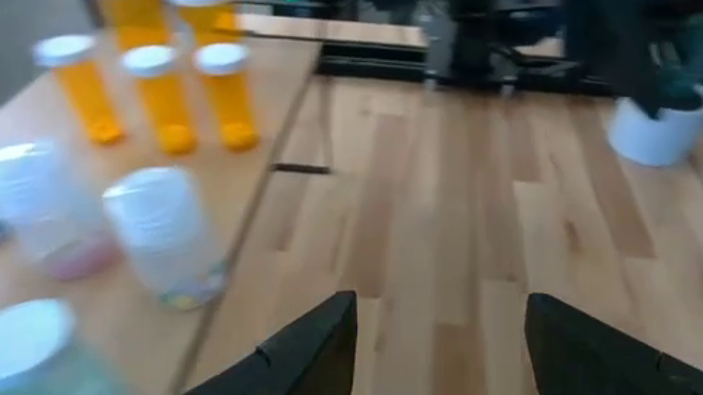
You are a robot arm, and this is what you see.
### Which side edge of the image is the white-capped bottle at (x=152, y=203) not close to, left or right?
right

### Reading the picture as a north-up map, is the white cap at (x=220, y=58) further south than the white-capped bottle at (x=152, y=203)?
no

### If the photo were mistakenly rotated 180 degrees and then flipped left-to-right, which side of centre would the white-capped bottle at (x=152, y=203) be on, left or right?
left

